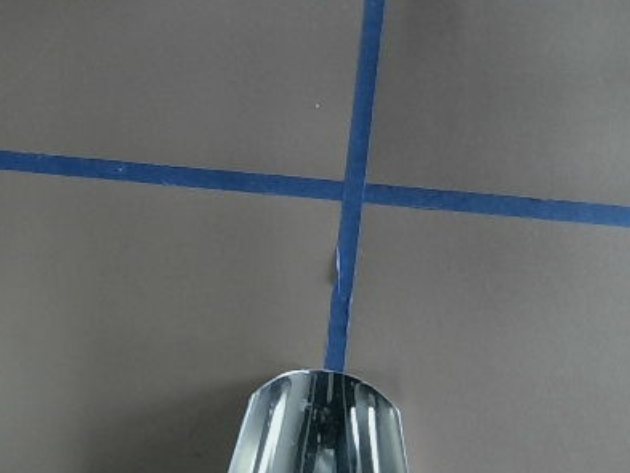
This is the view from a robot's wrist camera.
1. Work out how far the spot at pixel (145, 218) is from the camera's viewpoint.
376 millimetres
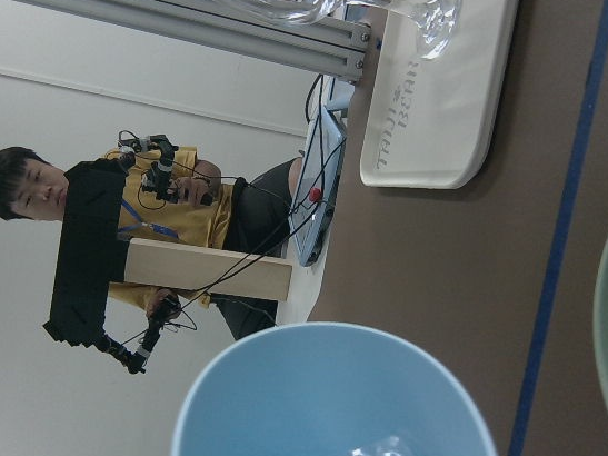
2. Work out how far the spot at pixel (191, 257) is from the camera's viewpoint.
1227 millimetres
